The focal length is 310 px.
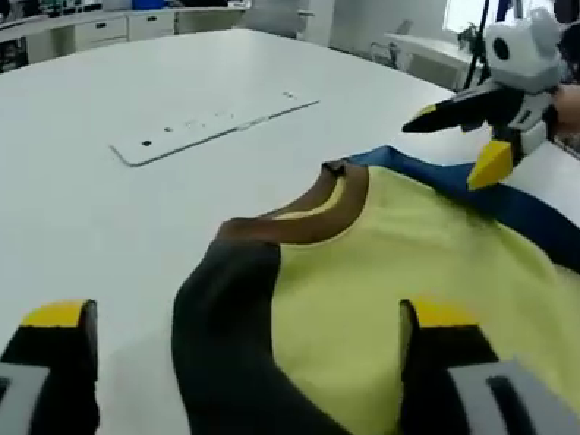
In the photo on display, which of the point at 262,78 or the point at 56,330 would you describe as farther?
the point at 262,78

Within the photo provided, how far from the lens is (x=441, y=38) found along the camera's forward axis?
3.609m

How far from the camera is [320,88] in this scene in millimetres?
476

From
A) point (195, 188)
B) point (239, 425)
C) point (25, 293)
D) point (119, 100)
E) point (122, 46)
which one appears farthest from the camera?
point (122, 46)

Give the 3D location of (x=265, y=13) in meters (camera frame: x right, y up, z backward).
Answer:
(-0.167, 1.823, -2.345)

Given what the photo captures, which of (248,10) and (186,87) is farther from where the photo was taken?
(248,10)

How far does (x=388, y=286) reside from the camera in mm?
176

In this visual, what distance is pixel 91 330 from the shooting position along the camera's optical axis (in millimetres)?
88

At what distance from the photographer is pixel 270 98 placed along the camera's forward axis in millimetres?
402

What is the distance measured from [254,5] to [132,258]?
114.40 inches

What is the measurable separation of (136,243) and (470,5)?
496.0 centimetres

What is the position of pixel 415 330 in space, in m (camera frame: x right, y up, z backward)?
(0.044, -0.040, -0.096)

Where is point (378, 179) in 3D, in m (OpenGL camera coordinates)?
(0.072, 0.029, -0.242)

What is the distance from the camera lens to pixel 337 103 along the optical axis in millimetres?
434

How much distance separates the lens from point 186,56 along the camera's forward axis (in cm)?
55.4

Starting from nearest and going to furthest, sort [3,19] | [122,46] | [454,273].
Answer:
1. [454,273]
2. [122,46]
3. [3,19]

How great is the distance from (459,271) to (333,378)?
116 mm

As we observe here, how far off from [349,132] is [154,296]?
0.941 feet

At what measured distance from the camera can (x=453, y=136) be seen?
16.22 inches

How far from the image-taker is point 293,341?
5.76 inches

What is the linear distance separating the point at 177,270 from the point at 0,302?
4.67 inches

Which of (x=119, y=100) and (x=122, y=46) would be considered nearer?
(x=119, y=100)

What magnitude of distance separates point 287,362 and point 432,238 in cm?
14.0
